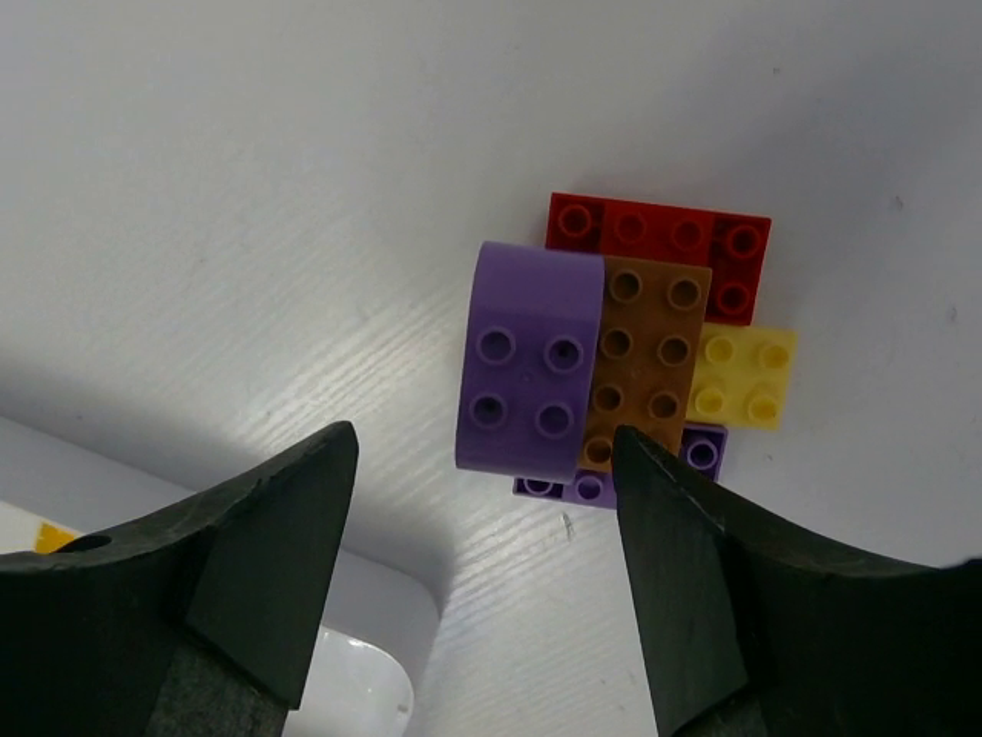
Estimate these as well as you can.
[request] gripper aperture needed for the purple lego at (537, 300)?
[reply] 3.1 cm, roughly.
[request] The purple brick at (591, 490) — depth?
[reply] Roughly 18.9 cm from the viewpoint.
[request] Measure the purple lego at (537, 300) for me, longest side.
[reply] close to 5.7 cm
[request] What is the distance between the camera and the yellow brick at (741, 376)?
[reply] Approximately 18.1 cm.
